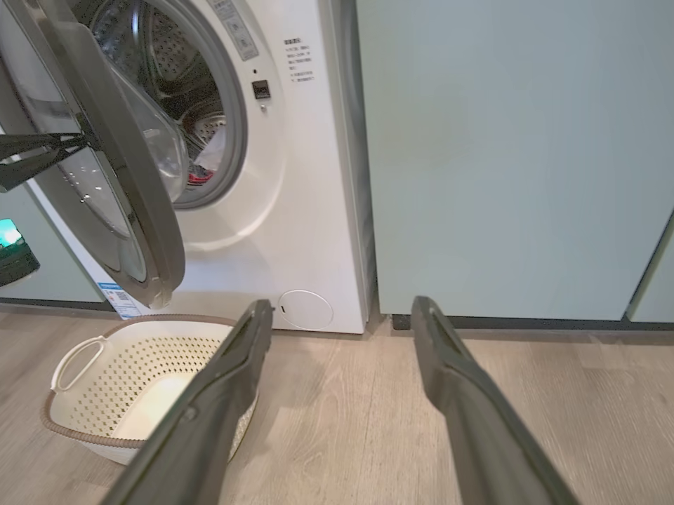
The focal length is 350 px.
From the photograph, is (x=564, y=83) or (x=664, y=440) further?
(x=664, y=440)

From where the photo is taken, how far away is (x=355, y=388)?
24.08 inches

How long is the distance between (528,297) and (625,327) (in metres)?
0.20

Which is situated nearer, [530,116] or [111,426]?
[530,116]

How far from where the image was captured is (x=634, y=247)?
1.588 feet

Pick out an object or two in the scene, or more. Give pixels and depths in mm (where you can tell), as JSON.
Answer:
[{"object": "cream basket", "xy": [121, 351], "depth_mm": 624}, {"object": "drum", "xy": [170, 64]}, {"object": "wood floor", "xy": [346, 435], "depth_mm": 542}, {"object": "clothes", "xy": [199, 176]}, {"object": "washing machine door", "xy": [114, 154]}]

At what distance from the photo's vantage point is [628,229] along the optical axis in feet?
1.54

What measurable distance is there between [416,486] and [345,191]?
1.410ft

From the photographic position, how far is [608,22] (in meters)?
0.34

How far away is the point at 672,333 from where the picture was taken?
620 mm

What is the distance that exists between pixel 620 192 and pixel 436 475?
18.29 inches

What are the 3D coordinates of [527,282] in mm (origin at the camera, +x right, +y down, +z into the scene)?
(311, 49, 551)

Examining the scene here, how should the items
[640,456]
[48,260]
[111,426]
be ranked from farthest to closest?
[48,260] → [111,426] → [640,456]

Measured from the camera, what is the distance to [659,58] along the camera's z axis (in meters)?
0.35

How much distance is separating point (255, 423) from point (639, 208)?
0.67 m

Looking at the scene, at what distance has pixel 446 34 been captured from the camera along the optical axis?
374 mm

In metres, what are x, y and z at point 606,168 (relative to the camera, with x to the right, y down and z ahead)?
(0.348, -0.108, 0.428)

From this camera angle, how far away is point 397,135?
1.466 feet
